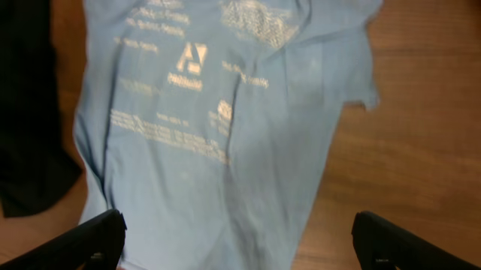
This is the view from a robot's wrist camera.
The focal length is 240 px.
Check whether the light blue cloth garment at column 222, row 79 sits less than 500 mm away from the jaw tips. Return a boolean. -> True
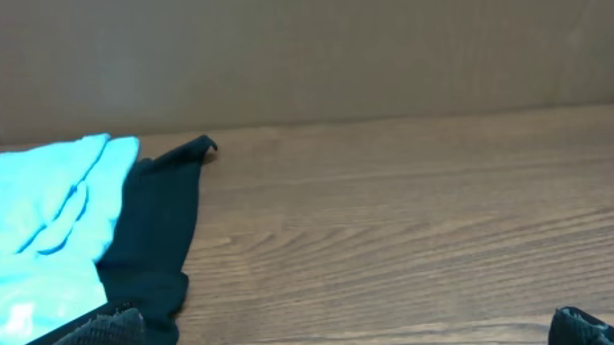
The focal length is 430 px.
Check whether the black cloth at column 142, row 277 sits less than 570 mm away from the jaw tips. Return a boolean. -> True
